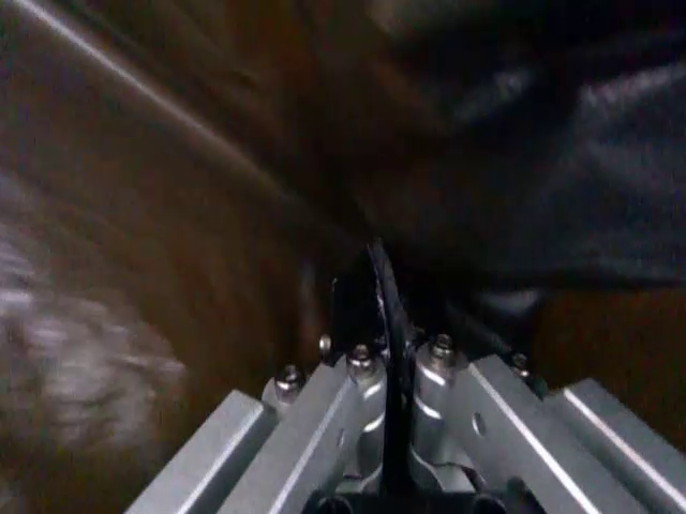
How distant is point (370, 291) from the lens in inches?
4.44
